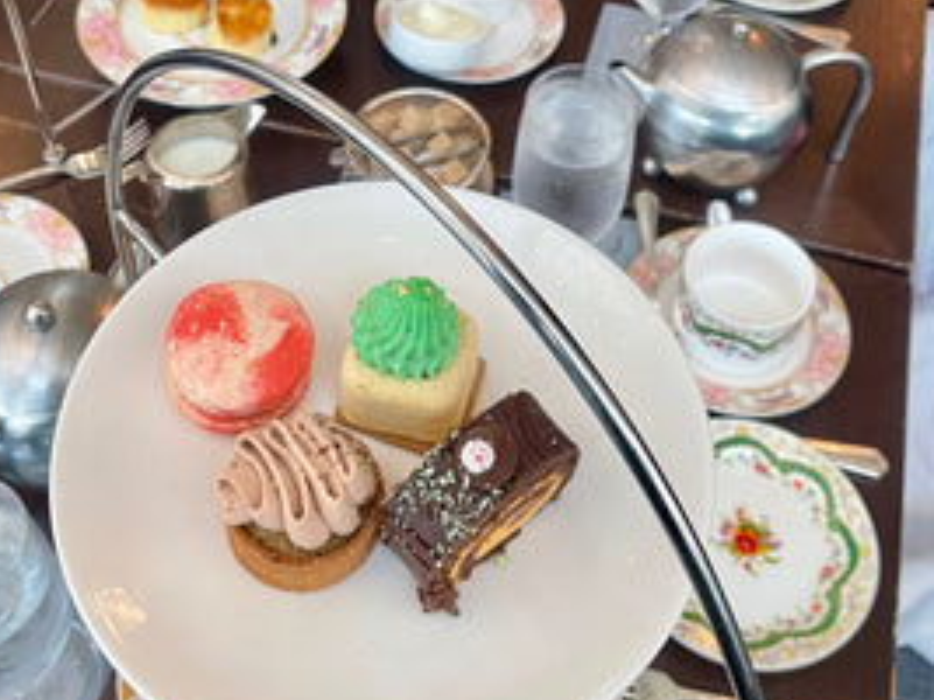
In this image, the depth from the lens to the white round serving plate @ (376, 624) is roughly 676 millimeters.
